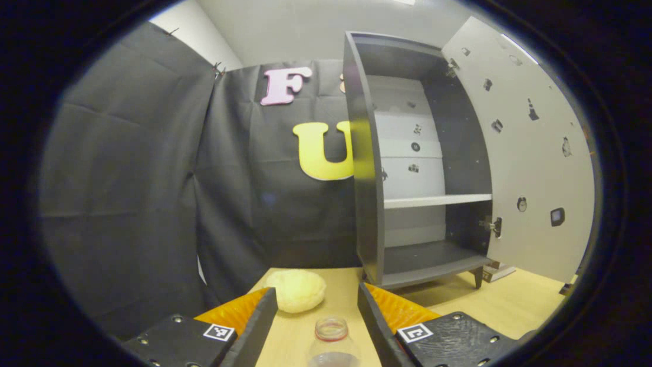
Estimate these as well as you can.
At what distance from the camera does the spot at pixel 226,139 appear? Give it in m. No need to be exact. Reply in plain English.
In this image, the depth of the spot at pixel 226,139 is roughly 0.83 meters.
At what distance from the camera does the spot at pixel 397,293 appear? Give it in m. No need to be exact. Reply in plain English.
In this image, the depth of the spot at pixel 397,293 is roughly 0.49 meters.
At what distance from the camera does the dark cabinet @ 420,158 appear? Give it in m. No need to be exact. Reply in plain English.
In this image, the depth of the dark cabinet @ 420,158 is roughly 0.70 meters.
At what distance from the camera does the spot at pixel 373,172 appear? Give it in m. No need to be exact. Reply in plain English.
In this image, the depth of the spot at pixel 373,172 is roughly 0.40 meters.
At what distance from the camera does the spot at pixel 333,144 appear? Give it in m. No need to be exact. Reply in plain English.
In this image, the depth of the spot at pixel 333,144 is roughly 0.86 meters.
